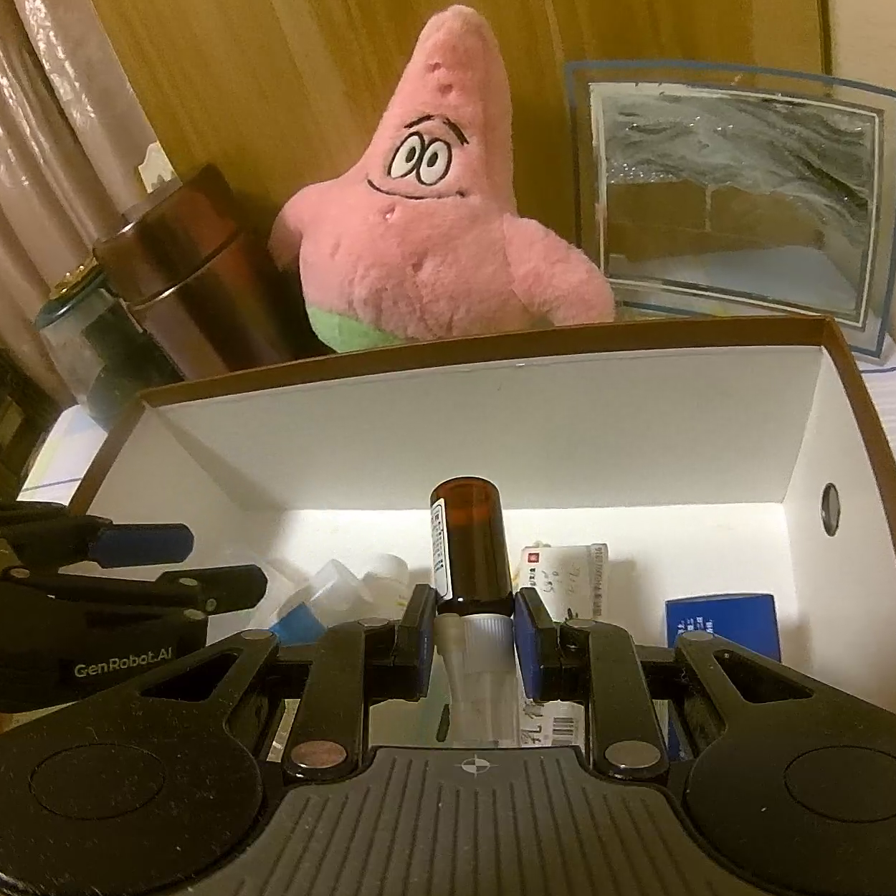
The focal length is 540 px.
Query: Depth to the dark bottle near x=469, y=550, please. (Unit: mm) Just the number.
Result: 146
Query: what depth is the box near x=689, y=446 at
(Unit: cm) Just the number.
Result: 22.4
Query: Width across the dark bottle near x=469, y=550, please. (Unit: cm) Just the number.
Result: 2.1
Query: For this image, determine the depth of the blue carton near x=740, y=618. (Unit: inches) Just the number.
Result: 6.3
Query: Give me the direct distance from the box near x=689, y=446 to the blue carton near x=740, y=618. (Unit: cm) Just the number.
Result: 8.9
